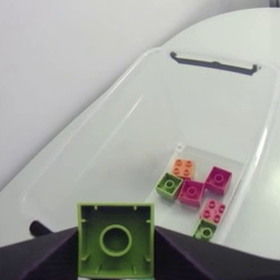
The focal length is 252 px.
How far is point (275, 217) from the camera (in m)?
0.301
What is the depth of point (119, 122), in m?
0.312
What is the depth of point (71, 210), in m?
0.285
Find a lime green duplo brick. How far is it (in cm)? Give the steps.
Pixel: (115, 240)
Edge pixels: (115, 203), (115, 278)
Span in the image = 278 − 203 = 75 px
Actual span ≈ 3.2 cm
Depth = focal length × actual span ÷ span in the image = 252 × 3.2 ÷ 75 = 10.8 cm
